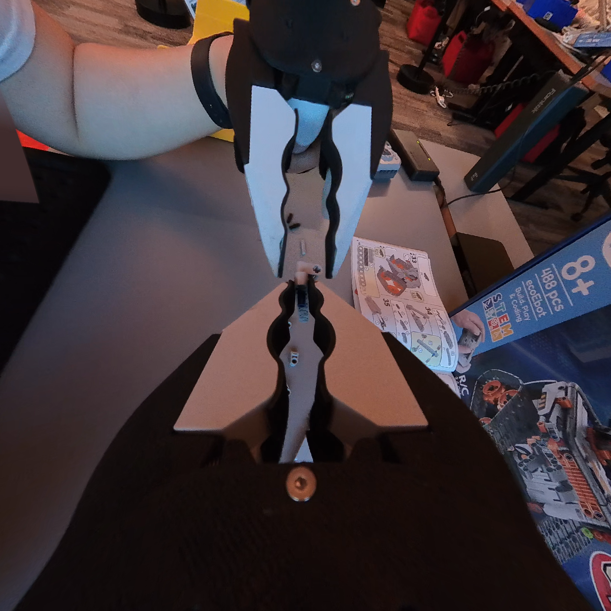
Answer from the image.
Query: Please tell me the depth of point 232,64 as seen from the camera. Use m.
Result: About 0.135 metres.
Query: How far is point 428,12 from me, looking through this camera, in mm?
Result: Around 2986 millimetres.
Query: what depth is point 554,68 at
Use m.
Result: 1.540 metres.
